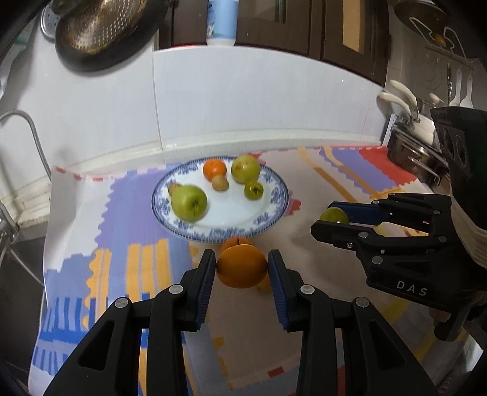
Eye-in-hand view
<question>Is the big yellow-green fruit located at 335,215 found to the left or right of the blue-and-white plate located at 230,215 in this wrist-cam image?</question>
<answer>Right.</answer>
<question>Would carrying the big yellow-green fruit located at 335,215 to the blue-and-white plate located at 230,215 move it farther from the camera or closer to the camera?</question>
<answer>Farther.</answer>
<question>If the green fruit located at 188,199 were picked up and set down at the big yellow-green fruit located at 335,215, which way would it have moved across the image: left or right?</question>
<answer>Right.</answer>
